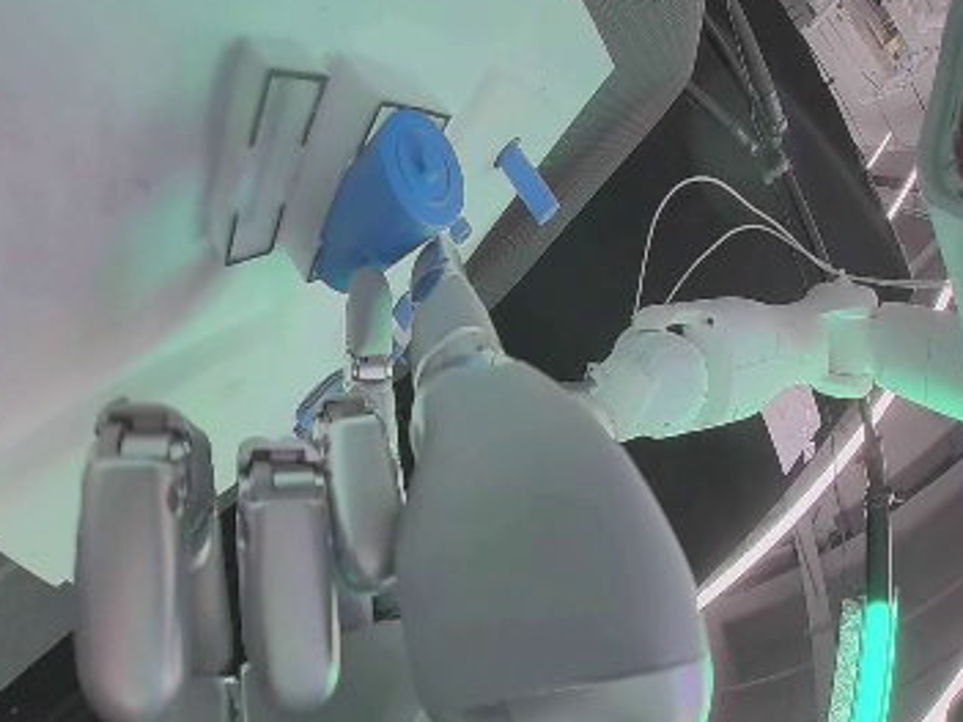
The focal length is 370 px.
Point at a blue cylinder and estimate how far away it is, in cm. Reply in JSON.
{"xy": [404, 185], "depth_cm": 9.9}
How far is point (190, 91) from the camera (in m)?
0.066
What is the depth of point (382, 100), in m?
0.090
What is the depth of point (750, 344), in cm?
30.9
